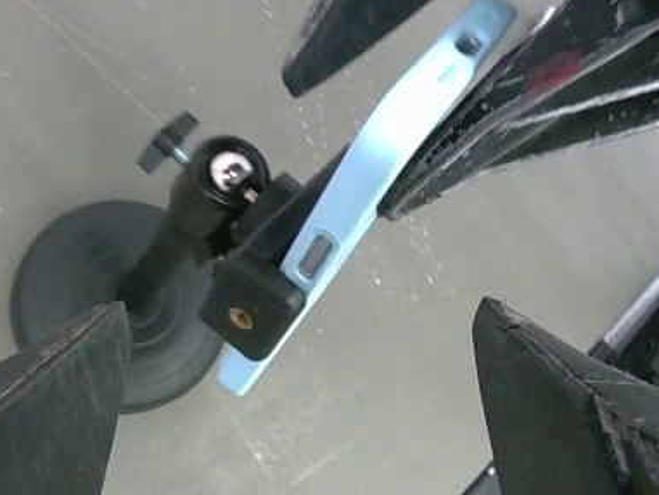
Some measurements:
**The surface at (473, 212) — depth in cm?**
49.6

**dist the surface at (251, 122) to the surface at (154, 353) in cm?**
16.3

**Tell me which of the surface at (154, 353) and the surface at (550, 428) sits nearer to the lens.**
surface at (550, 428)

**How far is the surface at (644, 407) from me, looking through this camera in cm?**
8.9

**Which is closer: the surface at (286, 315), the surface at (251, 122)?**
surface at (286, 315)

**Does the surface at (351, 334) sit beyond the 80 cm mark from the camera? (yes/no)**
no

